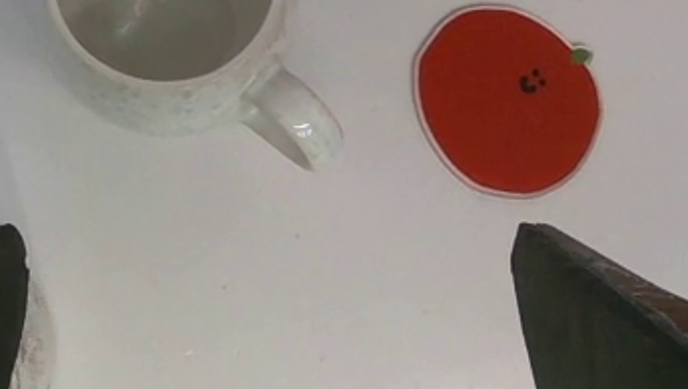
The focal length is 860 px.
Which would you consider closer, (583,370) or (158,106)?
(583,370)

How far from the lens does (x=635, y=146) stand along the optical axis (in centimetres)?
39.8

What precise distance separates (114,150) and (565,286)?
26.3cm

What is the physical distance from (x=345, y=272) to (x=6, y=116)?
0.157 meters

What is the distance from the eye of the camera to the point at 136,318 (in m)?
0.355

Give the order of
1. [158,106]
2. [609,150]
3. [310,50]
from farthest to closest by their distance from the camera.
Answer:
[609,150], [310,50], [158,106]

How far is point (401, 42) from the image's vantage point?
0.379m

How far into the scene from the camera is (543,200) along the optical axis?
389mm

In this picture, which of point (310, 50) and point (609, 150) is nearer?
point (310, 50)

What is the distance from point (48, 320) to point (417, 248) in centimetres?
15.8

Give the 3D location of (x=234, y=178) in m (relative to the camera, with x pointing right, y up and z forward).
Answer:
(-0.047, 0.007, 0.363)

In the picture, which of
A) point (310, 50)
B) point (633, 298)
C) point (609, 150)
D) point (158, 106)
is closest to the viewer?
point (633, 298)

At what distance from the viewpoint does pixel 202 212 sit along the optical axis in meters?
0.361

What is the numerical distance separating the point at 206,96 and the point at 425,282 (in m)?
0.146

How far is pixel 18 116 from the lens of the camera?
13.63 inches

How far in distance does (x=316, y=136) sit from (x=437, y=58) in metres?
0.109

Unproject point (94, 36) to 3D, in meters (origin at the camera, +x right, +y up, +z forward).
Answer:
(-0.104, 0.066, 0.346)

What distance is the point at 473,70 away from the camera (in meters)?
0.383

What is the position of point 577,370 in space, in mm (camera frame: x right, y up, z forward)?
(32, -24, 123)

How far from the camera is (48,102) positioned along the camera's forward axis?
0.349 metres

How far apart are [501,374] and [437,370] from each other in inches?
1.13

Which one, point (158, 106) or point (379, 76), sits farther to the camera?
point (379, 76)

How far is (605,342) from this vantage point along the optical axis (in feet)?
0.366
